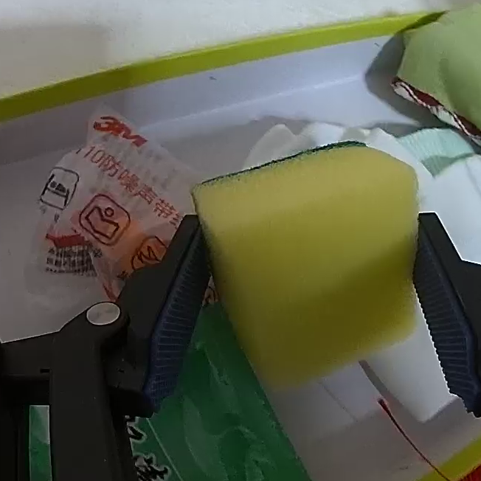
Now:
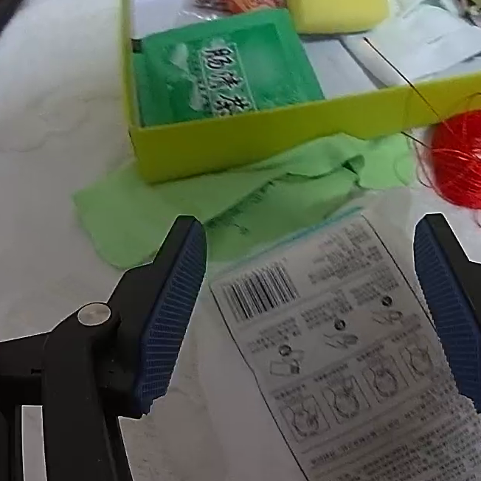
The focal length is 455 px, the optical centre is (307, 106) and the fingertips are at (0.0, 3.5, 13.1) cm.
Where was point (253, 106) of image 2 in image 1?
out of view
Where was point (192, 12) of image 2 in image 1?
[46, 293]
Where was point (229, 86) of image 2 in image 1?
out of view
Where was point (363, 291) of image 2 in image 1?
out of view
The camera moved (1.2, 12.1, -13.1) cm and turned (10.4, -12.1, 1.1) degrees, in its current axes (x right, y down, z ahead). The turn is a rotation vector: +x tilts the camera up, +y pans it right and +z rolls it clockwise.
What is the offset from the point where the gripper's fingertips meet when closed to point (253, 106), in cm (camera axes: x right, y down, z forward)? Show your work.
Match in image 1: out of view, so can't triangulate
Estimated depth ≈ 19.5 cm
Right of the camera = (x - centre x) × depth / focal length = (253 - 307) × 19.5 / 455 = -2.3 cm
Down from the camera = (y - centre y) × depth / focal length = (106 - 106) × 19.5 / 455 = 0.0 cm
From the fingertips = (right, down, depth) - fingertips = (-2.3, 0.0, 19.5) - (0.0, 3.5, 13.1) = (-2.3, -3.5, 6.4) cm
If I closed now, would that point be between the fingertips? no
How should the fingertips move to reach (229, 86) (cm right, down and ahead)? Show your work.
Match in image 1: out of view, so can't triangulate
Estimated depth ≈ 20.0 cm
Right of the camera = (x - centre x) × depth / focal length = (229 - 307) × 20.0 / 455 = -3.4 cm
Down from the camera = (y - centre y) × depth / focal length = (86 - 106) × 20.0 / 455 = -0.9 cm
From the fingertips = (right, down, depth) - fingertips = (-3.4, -0.9, 20.0) - (0.0, 3.5, 13.1) = (-3.4, -4.4, 6.9) cm
If I closed now, would that point be between the fingertips? no
